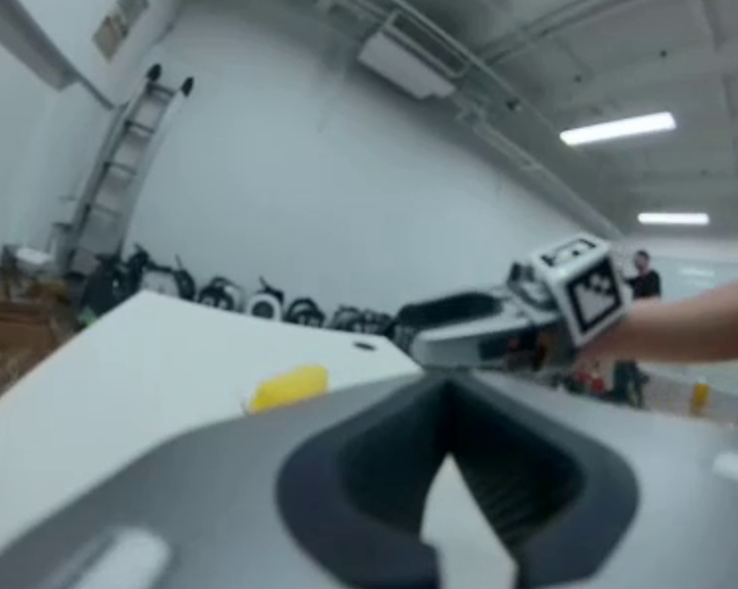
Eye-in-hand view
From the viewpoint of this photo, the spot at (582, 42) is 5.8 ft away.
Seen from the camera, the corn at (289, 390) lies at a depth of 1.4 ft.
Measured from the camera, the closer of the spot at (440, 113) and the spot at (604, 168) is the spot at (440, 113).
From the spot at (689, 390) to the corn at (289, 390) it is 17.7 ft.
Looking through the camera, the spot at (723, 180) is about 8.1 ft away.
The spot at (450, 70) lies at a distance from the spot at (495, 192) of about 6.7 ft.
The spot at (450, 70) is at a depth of 7.4 ft.
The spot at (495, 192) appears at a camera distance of 12.5 ft.
